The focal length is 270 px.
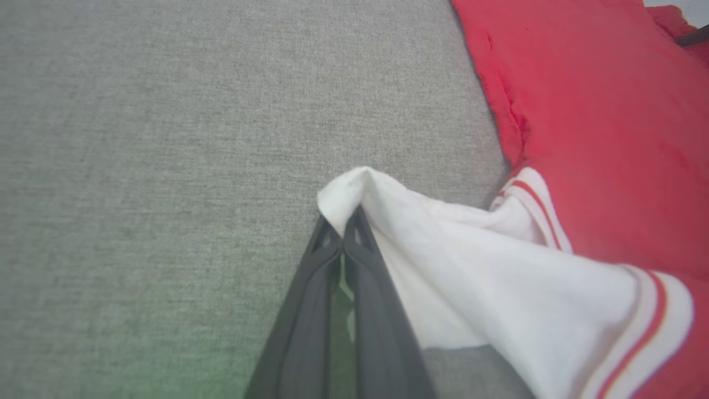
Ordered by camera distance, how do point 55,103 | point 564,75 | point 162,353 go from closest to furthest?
point 162,353 < point 55,103 < point 564,75

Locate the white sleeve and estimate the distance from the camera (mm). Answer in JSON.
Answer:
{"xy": [471, 260], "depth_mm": 96}

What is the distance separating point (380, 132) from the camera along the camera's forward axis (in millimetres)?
126

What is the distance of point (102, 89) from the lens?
0.115 m

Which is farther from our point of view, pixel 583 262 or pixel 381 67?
pixel 381 67

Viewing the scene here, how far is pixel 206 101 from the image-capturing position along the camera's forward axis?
0.120 m

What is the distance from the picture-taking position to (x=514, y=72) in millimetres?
160

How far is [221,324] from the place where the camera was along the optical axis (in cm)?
8.6

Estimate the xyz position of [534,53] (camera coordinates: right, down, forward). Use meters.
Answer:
(0.121, -0.091, 0.176)

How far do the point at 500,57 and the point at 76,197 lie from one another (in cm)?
22.0

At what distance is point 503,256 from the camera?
0.096 metres

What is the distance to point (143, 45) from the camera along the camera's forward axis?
13.1cm

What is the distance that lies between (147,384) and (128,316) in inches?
0.83

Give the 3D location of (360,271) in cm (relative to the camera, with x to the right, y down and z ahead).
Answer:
(0.2, 2.1, 7.1)

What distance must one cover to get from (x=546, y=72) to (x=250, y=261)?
203 millimetres

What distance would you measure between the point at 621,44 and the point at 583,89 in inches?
3.42

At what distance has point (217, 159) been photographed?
4.26 inches
